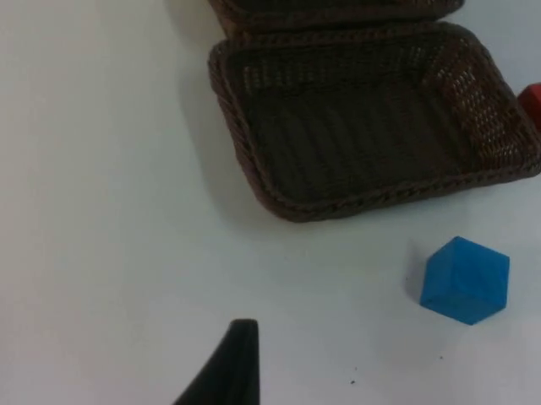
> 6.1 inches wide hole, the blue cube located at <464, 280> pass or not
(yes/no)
yes
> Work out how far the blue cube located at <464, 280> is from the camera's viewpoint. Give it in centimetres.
41.3
